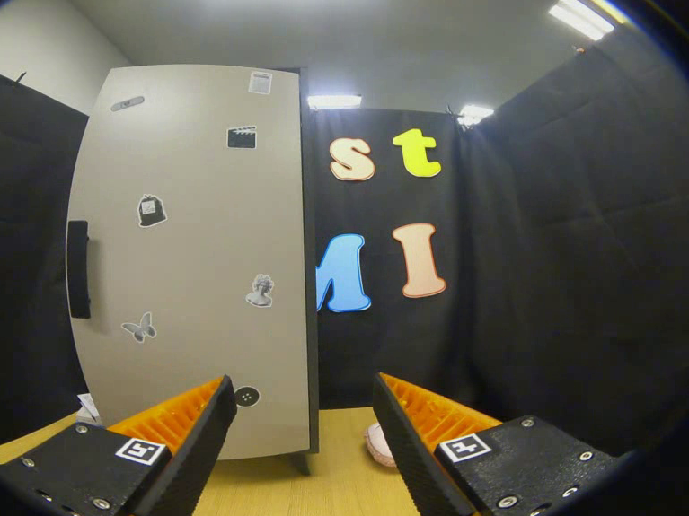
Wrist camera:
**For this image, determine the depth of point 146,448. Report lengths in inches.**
2.2 inches.

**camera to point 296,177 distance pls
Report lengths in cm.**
About 37.6 centimetres from the camera.

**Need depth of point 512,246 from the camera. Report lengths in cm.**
It's about 81.1 centimetres away.

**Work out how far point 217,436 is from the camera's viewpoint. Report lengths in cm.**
10.2 centimetres from the camera.

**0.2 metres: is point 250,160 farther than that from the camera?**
yes

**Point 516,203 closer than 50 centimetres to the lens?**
no

